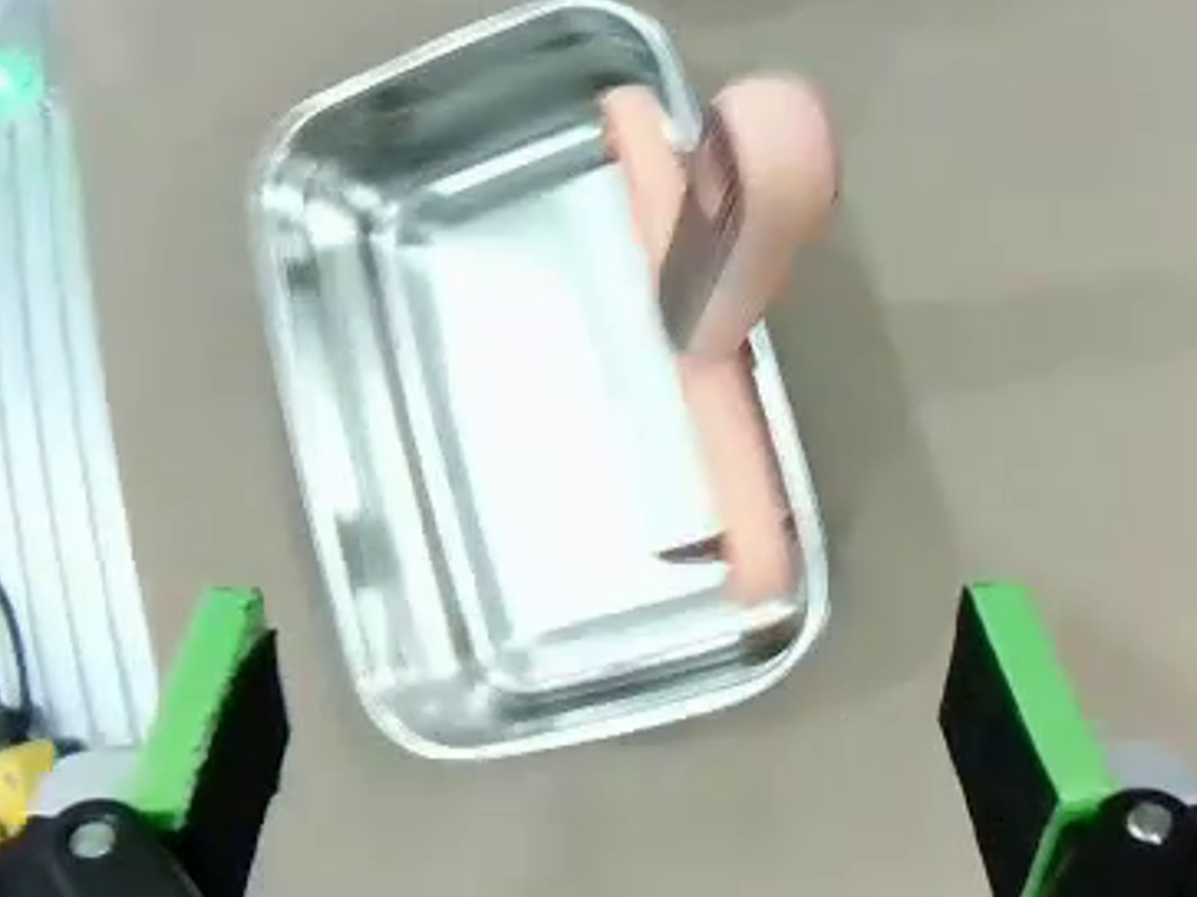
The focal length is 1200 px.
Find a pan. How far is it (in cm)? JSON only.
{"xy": [374, 460], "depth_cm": 34.4}
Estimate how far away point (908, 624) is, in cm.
31.1
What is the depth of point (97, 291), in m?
0.416
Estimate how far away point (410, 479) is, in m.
0.352
